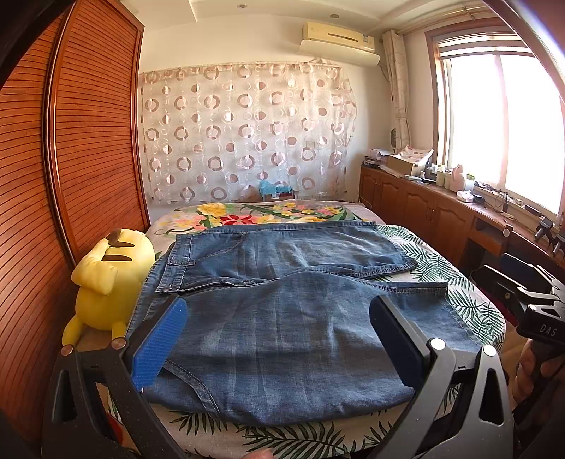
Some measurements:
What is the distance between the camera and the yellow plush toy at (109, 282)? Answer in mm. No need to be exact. around 409 millimetres
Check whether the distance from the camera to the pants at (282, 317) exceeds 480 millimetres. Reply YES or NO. NO
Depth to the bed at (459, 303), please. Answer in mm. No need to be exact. around 280 millimetres
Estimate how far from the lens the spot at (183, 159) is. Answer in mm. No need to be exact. around 1832 millimetres
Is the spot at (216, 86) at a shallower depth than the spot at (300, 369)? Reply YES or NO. NO
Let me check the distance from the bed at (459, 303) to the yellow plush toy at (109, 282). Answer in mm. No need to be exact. around 752 millimetres
